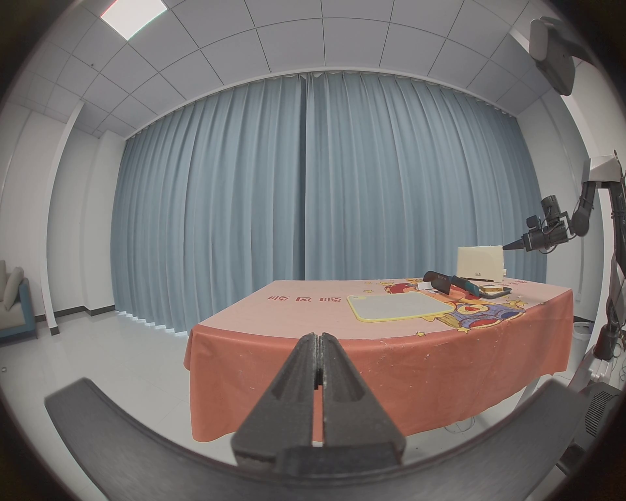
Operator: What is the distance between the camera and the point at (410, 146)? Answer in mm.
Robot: It's 1229 mm away.
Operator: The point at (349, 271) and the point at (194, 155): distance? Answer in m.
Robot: I get 1.947 m.
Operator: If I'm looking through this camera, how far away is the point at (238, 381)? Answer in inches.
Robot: Estimated at 9.7 in.
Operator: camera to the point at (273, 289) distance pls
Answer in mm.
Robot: Around 650 mm.
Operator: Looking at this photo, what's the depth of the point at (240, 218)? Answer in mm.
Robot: 1400 mm from the camera.
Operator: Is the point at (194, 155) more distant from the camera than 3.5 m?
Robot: nope
